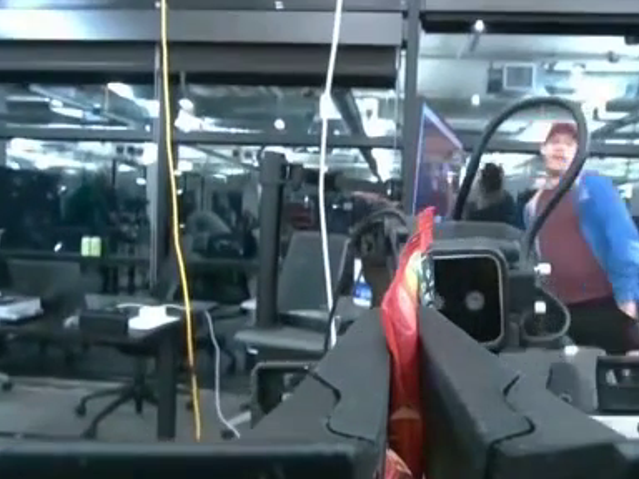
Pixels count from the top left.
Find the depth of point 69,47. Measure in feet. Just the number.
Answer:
11.3
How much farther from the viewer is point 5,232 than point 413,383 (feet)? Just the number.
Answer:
12.0
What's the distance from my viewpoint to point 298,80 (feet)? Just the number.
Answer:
11.3
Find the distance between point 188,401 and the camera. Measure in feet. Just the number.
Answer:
9.4
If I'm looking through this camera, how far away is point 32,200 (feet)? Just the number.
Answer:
12.3
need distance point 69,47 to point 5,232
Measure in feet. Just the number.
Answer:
4.3
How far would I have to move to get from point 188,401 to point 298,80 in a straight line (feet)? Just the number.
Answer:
6.6
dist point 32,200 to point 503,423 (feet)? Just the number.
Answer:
13.7
